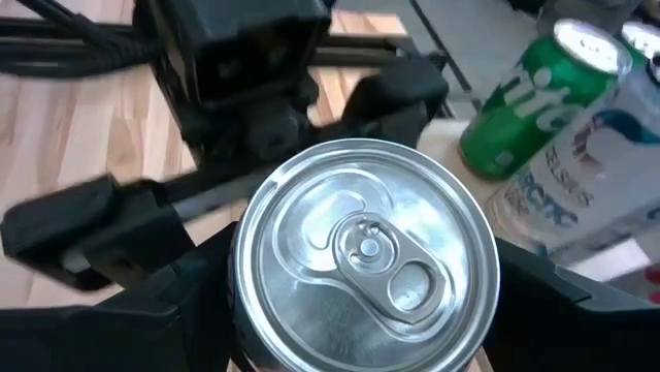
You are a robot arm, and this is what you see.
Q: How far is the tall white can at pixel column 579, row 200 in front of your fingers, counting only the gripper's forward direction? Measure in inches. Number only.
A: 2.4
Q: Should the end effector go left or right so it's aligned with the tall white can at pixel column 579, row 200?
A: right
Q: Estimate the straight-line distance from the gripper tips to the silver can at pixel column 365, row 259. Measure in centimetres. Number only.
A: 3.6
